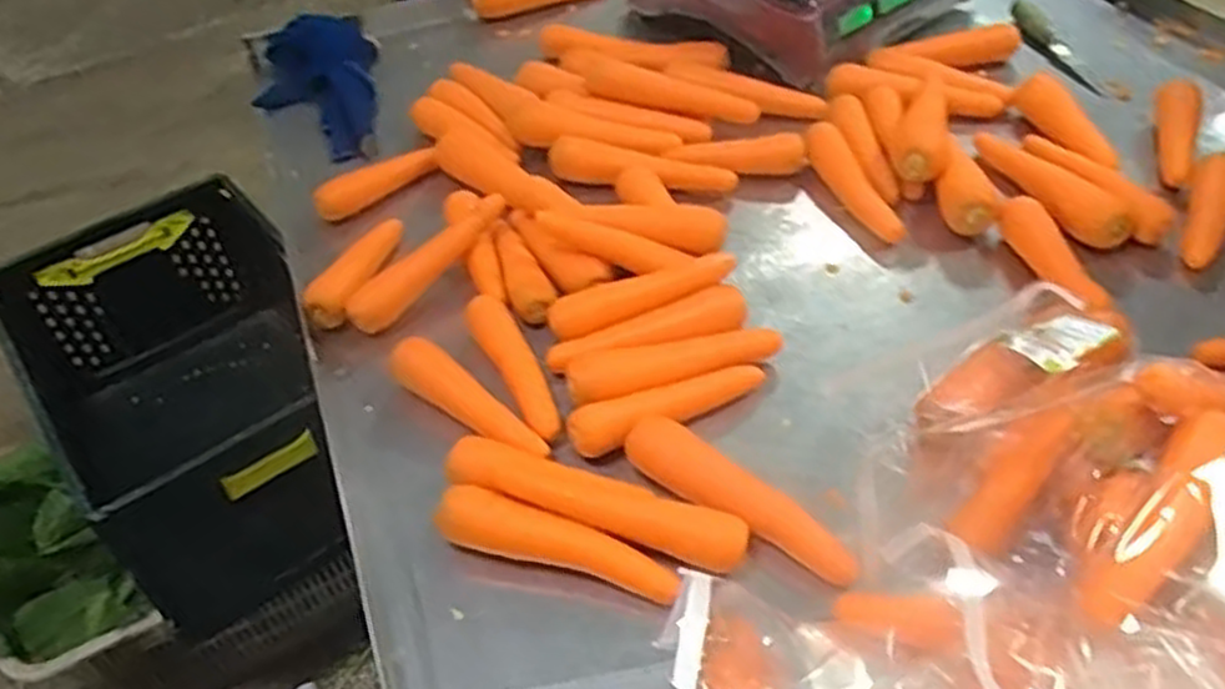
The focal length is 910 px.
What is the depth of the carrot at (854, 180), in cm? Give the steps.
Edges: (810, 125), (893, 244)
Physical span ~ 14.6 cm
Apparent span = sqrt((893 - 810)**2 + (244 - 125)**2) = 145 px
Distance from the camera = focal length * physical span / apparent span = 910 * 14.6 / 145 = 91.6 cm
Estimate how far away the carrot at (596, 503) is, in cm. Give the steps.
Edges: (446, 457), (747, 551)
Physical span ~ 21.8 cm
Apparent span = sqrt((747 - 446)**2 + (551 - 457)**2) = 315 px
Distance from the camera = focal length * physical span / apparent span = 910 * 21.8 / 315 = 63.0 cm
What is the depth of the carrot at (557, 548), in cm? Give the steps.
Edges: (436, 507), (681, 588)
Physical span ~ 17.7 cm
Apparent span = sqrt((681 - 436)**2 + (588 - 507)**2) = 258 px
Distance from the camera = focal length * physical span / apparent span = 910 * 17.7 / 258 = 62.4 cm
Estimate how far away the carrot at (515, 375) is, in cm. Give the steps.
Edges: (473, 298), (558, 434)
Physical span ~ 13.1 cm
Apparent span = sqrt((558 - 473)**2 + (434 - 298)**2) = 160 px
Distance from the camera = focal length * physical span / apparent span = 910 * 13.1 / 160 = 74.5 cm
